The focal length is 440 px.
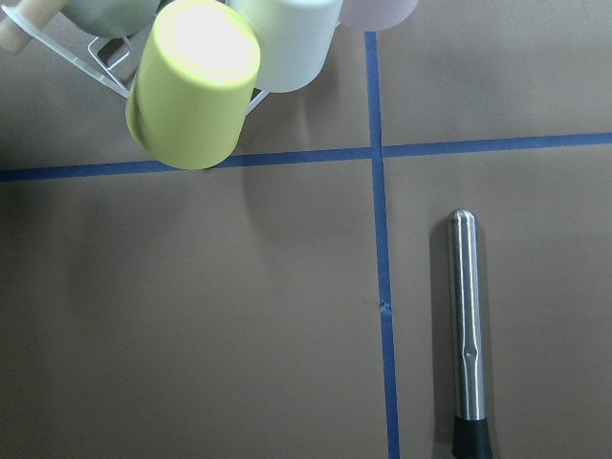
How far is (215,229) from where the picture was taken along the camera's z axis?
1.260ft

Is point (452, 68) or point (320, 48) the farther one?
point (452, 68)

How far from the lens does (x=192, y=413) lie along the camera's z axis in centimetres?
38.8

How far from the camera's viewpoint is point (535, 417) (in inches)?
15.18

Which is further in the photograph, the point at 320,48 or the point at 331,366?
the point at 331,366

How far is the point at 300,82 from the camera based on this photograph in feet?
0.950

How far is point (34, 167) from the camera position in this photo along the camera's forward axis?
384 millimetres

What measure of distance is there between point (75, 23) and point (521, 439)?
0.477m

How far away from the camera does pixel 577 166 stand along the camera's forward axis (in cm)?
38.0

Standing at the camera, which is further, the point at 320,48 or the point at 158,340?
the point at 158,340

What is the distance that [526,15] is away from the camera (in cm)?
37.8

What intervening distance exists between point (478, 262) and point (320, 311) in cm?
14.2

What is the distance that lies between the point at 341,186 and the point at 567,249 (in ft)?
0.660

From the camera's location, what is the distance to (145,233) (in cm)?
38.5

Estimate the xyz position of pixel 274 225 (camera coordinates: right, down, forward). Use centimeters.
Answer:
(-2.7, -0.6, 38.4)

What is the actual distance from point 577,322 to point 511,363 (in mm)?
67

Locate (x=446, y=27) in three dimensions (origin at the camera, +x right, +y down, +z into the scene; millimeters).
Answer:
(119, -175, 379)

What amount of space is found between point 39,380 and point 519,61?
499 millimetres

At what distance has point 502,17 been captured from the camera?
1.240 feet

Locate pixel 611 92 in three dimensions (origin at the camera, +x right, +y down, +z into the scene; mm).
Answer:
(261, -120, 379)

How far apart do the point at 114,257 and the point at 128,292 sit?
0.106 feet
